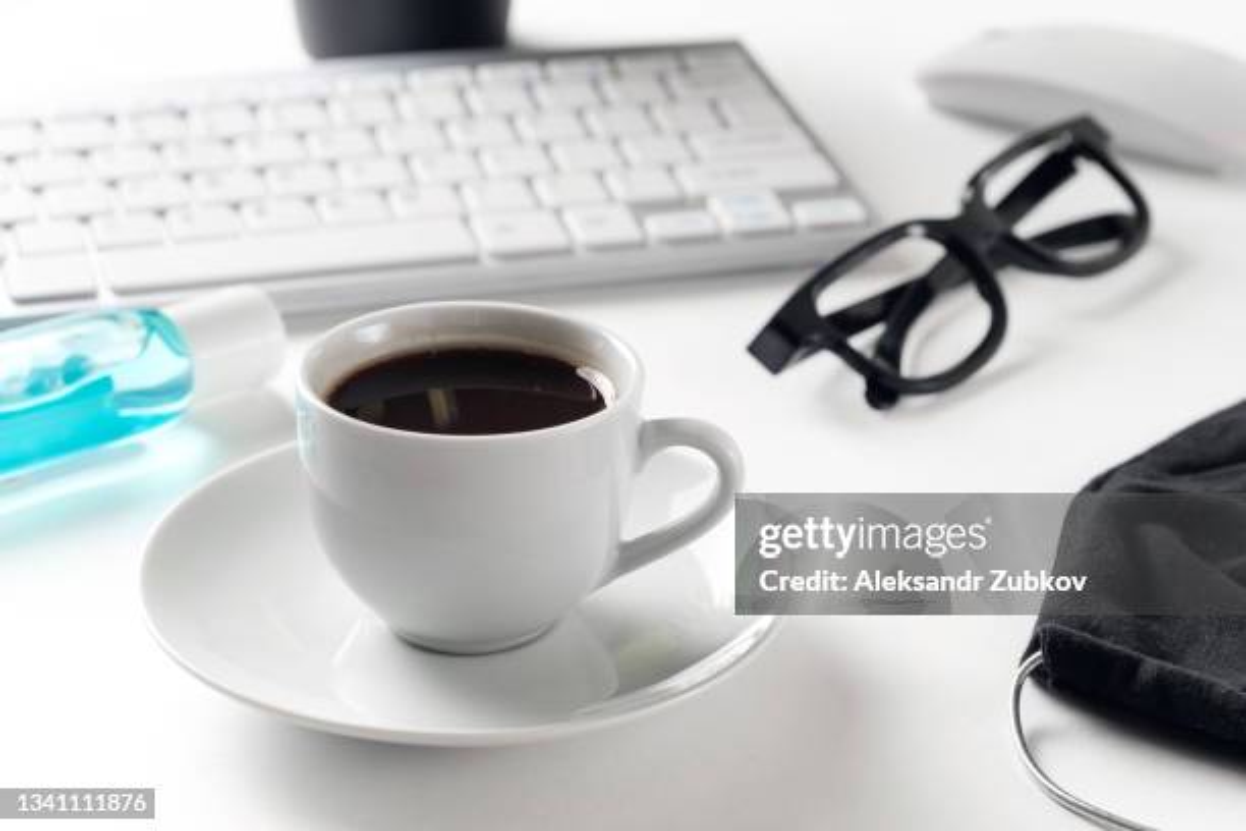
longest dimension the keyboard key at (288,253)
I need it in mm.
Answer:
approx. 92 millimeters
hey which is further back, the black eyeglasses or the white coffee cup at (489,489)
Answer:
the black eyeglasses
How much distance separates the camera from the black coffee in cup at (471,392)? I need it in mm.
Answer:
approx. 545 millimeters
Between the two, the white saucer and the black coffee in cup at (471,392), which is the larger?
Answer:
the white saucer
Which is farther away in this picture, the keyboard key at (288,253) or the white saucer?
Answer:
the keyboard key
Could you tell me the width of the white coffee cup at (489,489)? I need it in mm.
Answer:
approx. 67 millimeters
